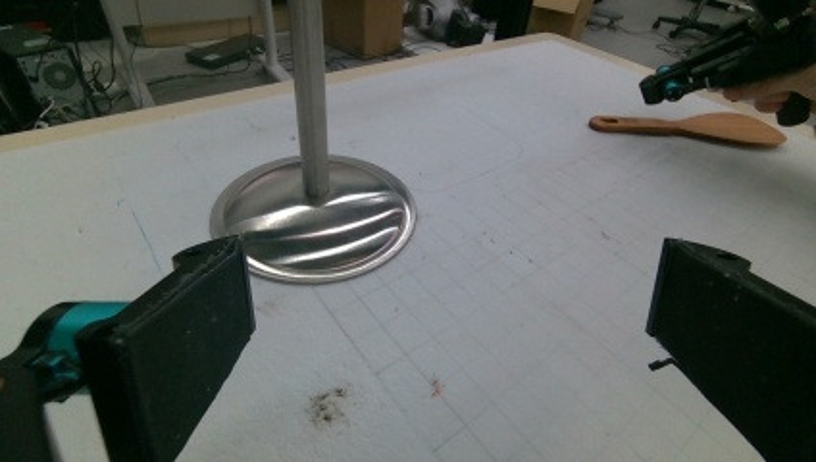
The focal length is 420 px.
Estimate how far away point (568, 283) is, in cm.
28.1
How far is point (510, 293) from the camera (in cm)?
27.1
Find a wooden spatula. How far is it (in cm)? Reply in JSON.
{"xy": [693, 126], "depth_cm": 47.3}
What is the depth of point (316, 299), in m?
0.255
